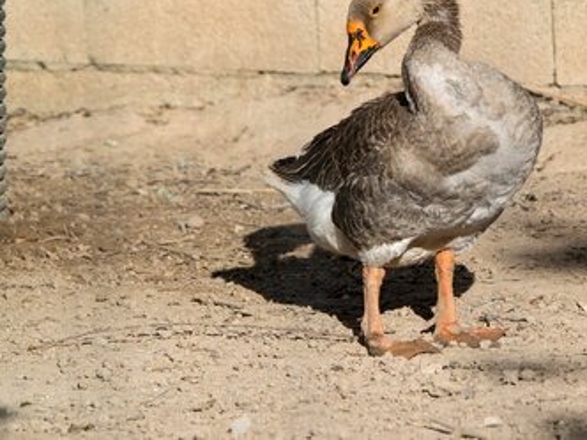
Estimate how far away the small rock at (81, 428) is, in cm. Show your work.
Opposite edges: (67, 428), (94, 427)
Real size ≈ 9.0 cm
Size in pixels = √((94 - 67)² + (428 - 427)²) = 27 px
Focal length ≈ 2610 px
Distance = focal length · real size / size in pixels = 2610 · 9.0 / 27 = 870.0 cm
